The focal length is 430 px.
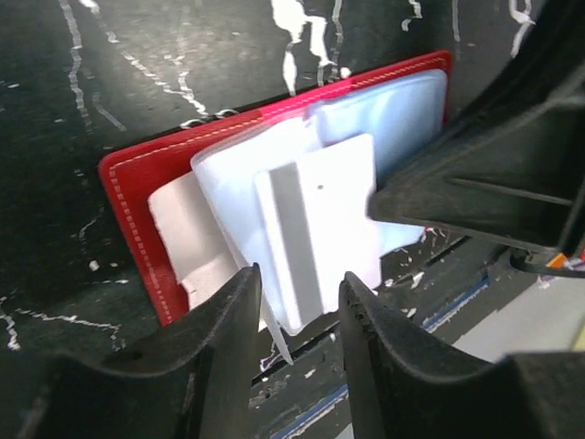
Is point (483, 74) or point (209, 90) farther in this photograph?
point (483, 74)

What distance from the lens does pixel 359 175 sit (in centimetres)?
18.3

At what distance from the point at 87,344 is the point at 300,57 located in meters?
0.14

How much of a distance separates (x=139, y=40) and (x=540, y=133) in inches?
5.72

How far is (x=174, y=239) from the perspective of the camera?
15.7 cm

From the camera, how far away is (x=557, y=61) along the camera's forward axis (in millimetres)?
150

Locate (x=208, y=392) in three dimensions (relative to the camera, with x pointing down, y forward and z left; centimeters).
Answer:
(2.6, 6.3, 1.2)

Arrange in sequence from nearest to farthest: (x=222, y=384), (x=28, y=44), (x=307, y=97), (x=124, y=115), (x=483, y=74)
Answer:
(x=222, y=384) → (x=28, y=44) → (x=124, y=115) → (x=307, y=97) → (x=483, y=74)

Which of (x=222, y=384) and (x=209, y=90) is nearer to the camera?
(x=222, y=384)

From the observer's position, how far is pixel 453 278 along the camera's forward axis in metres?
0.32

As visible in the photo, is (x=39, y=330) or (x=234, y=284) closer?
(x=234, y=284)

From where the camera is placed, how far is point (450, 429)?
3.9 centimetres

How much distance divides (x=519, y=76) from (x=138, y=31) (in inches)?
5.58

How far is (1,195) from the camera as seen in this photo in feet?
0.41

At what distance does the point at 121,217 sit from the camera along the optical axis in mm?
146

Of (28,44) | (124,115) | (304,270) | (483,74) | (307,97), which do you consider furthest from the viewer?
(483,74)

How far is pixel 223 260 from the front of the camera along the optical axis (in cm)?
17.3

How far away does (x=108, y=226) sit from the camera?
0.480 ft

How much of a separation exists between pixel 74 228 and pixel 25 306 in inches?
1.26

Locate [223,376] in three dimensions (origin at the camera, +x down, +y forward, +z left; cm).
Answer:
(2.8, 7.6, 1.2)

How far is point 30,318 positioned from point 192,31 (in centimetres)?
11.0

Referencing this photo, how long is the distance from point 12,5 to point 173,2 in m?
0.04

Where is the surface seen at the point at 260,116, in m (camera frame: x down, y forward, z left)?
(-0.038, 0.156, 0.012)
